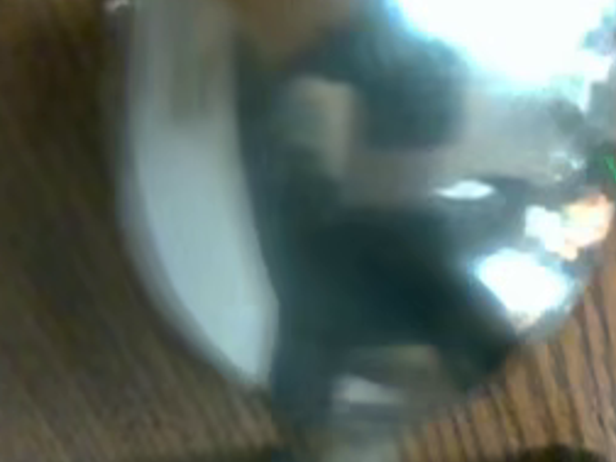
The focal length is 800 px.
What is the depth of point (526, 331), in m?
0.086
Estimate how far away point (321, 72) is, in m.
0.071
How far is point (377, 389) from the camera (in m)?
0.088
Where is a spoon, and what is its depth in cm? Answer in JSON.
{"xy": [382, 6], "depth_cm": 6.9}
